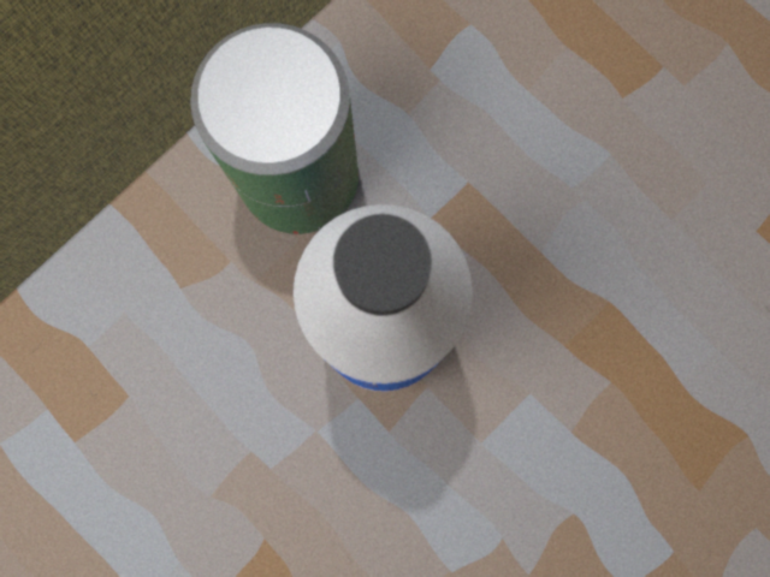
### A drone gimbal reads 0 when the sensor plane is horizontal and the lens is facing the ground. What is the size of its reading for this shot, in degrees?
approximately 9°

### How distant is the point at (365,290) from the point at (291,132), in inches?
approximately 4.5 in

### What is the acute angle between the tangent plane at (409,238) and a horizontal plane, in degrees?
approximately 0°

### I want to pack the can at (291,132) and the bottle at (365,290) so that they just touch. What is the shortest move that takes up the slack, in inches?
approximately 1.2 in

